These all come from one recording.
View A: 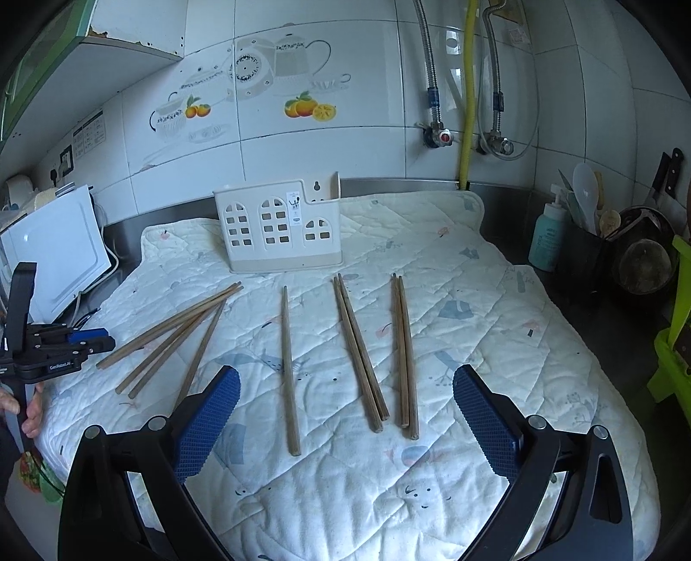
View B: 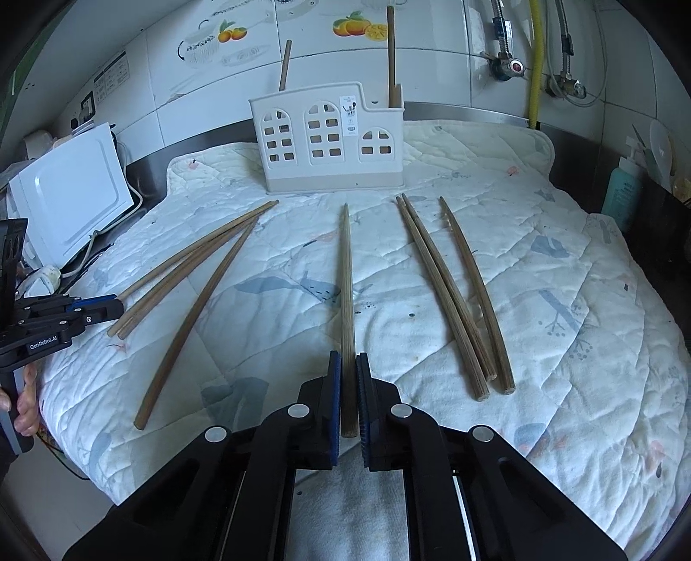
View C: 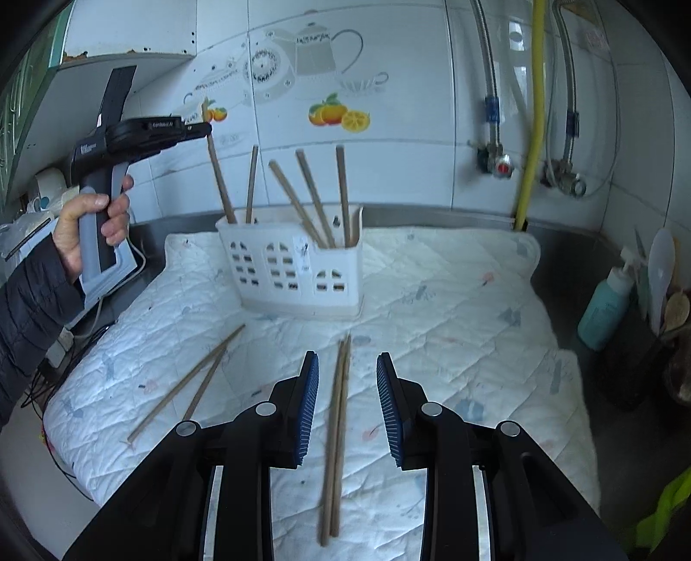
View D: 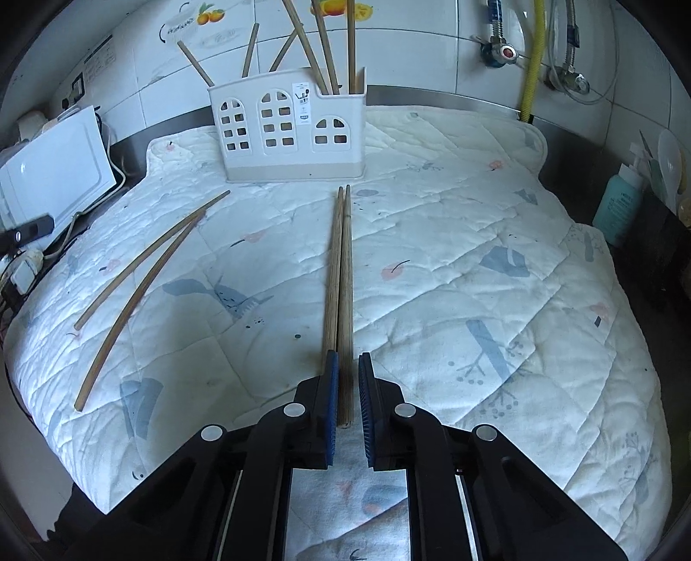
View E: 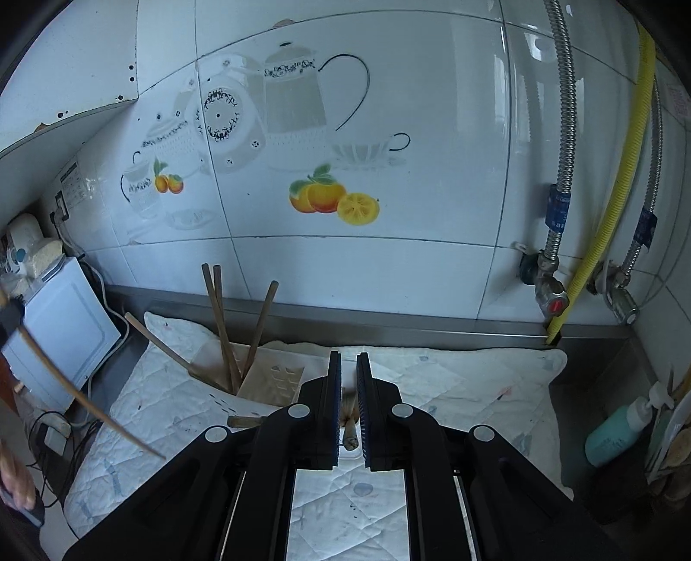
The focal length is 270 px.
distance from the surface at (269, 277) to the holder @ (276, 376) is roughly 14.1 cm
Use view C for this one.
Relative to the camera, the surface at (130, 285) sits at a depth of 53.4 cm.
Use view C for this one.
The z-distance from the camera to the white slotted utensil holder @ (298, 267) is 33.1 cm.
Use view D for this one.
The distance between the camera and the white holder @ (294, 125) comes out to 25.5 cm.
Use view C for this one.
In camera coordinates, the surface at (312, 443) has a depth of 22.4 cm.
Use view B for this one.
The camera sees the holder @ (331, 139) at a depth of 28.4 cm.
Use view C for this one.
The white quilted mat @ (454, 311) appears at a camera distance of 36.2 cm.
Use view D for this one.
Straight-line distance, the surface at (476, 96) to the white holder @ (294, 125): 30.3 cm.
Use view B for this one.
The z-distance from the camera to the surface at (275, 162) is 31.6 cm.
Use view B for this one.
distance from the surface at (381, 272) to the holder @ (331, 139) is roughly 20.2 cm
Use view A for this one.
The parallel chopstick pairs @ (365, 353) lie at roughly 25.0 cm from the camera.
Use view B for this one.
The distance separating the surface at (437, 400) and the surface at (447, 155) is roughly 41.1 cm.
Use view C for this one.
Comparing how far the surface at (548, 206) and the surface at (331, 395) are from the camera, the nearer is the surface at (331, 395).
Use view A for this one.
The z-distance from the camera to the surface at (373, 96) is 40.6 cm.
